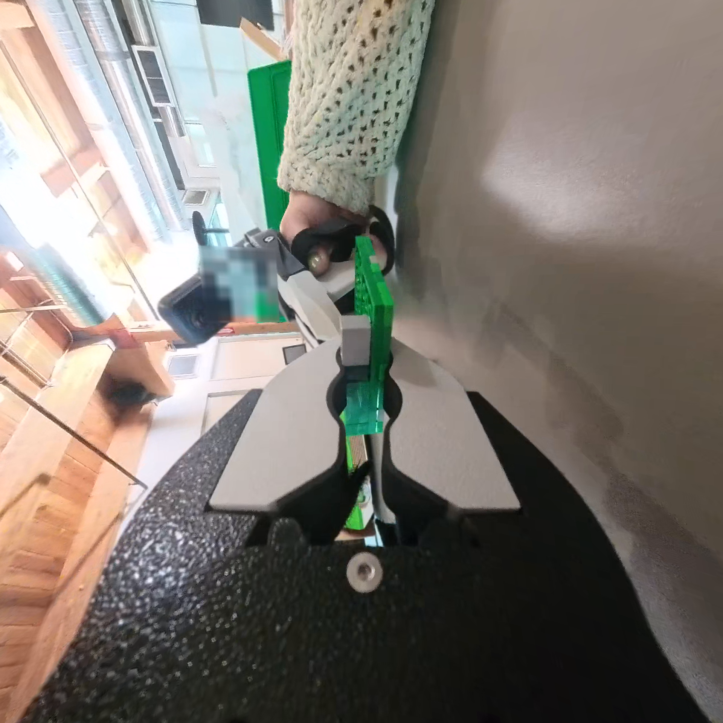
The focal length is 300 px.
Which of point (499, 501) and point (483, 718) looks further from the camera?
point (499, 501)

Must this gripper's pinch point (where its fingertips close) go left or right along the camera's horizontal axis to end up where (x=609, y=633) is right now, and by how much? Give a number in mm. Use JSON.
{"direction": "right", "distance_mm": 37}

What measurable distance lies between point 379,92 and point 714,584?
262 millimetres

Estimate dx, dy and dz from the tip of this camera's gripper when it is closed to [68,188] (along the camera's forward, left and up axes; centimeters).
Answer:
(312.4, 315.4, 185.9)

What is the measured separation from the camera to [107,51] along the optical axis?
11.515 ft

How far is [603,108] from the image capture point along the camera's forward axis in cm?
8.2

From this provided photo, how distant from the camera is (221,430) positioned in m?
0.080

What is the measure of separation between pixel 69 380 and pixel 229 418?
4260mm

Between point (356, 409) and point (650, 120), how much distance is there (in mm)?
115

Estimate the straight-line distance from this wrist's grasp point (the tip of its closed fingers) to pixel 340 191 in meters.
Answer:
0.147

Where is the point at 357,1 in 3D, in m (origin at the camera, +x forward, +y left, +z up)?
(0.167, 0.002, 0.198)

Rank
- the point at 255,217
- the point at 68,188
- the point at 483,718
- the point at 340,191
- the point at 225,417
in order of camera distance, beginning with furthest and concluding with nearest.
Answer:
1. the point at 68,188
2. the point at 255,217
3. the point at 340,191
4. the point at 225,417
5. the point at 483,718

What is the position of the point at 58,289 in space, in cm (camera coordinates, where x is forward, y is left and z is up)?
(242.3, 242.0, 57.3)

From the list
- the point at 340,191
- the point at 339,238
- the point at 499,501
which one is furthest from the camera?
the point at 340,191

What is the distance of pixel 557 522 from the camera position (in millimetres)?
61

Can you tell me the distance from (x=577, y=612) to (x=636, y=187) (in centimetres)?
9.4

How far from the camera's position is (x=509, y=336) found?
128mm

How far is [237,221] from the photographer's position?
541 millimetres

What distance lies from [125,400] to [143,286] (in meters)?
1.683

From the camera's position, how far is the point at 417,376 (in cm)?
10.1

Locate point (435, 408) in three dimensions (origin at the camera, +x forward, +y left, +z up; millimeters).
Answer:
(88, -22, -14)

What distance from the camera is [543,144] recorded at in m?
0.103

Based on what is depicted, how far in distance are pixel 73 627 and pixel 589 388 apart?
461.2cm

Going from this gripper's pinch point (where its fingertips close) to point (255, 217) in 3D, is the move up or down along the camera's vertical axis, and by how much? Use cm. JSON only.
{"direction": "up", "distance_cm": 23.8}

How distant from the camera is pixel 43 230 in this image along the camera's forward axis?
2150mm

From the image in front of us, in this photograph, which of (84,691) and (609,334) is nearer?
(84,691)

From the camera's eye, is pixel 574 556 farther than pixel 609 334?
No
